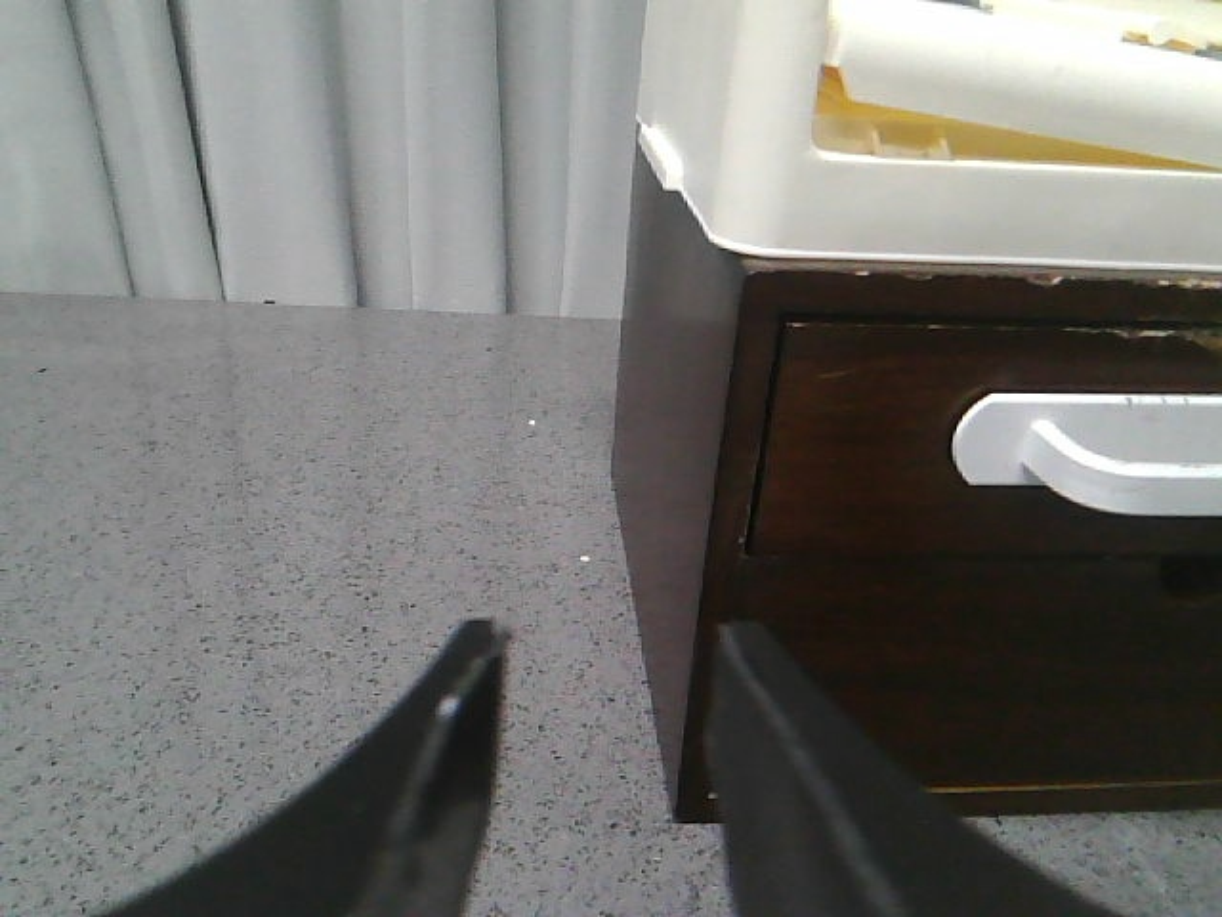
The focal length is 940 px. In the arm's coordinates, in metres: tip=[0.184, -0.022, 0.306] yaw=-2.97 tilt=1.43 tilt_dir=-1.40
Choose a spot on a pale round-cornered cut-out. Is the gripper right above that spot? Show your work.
Pale round-cornered cut-out: at (993, 447)
Spot straight below the gripper: below the picture
Error right in the picture ≈ 0.118 m
Error up in the picture ≈ 0.152 m
Picture right, in the arm's axes = (cos(yaw), sin(yaw)) = (cos(-2.97), sin(-2.97)) = (-0.985, -0.171)
Picture up, in the arm's axes = (-sin(yaw), cos(yaw)) = (0.171, -0.985)
Move = error right · picture right + error up · picture up = 0.118 · (-0.985, -0.171) + 0.152 · (0.171, -0.985) = (-0.090, -0.170) m
Target = tip + move = (0.184, -0.022) + (-0.090, -0.170) = (0.094, -0.192) m
Distance to move = √((-0.090)² + (-0.170)²) = 0.192 m
Lined up (within 0.02 m)? 0.192 ≥ 0.02, so no
